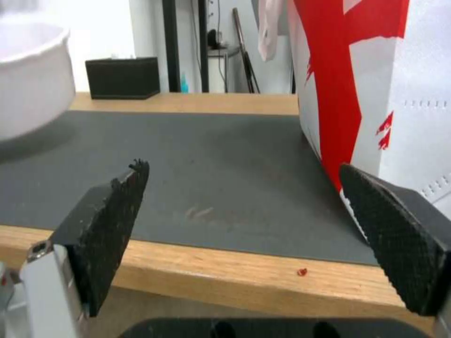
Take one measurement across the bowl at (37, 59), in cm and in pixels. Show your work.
Actual span ≈ 18.1 cm
Edges: (37, 20), (37, 127)
Span in the image = 127 - 20 = 107 px
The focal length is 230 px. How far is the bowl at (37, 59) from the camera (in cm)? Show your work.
Distance from the camera = focal length × actual span / span in the image = 230 × 18.1 / 107 = 38.9 cm
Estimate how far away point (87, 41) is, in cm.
86.2
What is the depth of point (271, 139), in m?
0.434
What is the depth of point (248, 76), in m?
2.862
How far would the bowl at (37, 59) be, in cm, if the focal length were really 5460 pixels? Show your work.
Distance from the camera = focal length × actual span / span in the image = 5460 × 18.1 / 107 = 923.6 cm
